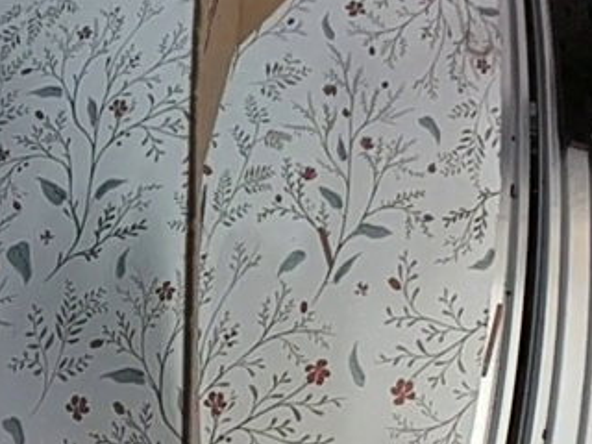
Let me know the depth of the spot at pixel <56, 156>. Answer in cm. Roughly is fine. 48 centimeters
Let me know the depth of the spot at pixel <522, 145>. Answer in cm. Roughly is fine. 53 centimeters
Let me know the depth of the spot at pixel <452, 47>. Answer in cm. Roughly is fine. 56 centimeters
